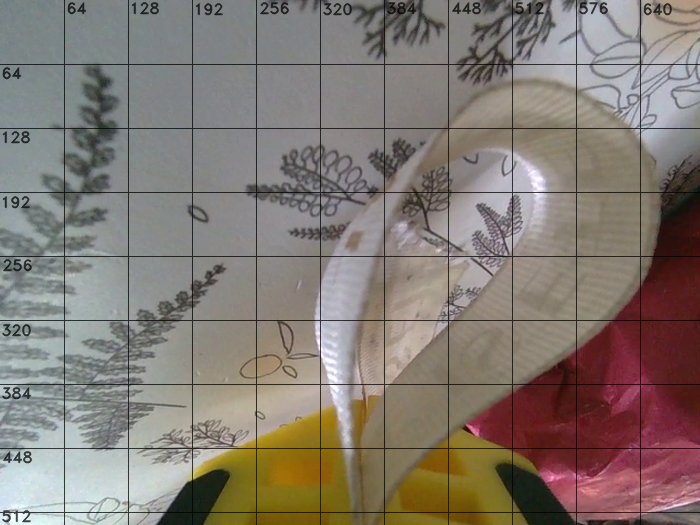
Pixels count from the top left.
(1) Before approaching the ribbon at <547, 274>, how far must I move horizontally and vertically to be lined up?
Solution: 1.1 inches right; 1.7 inches up.
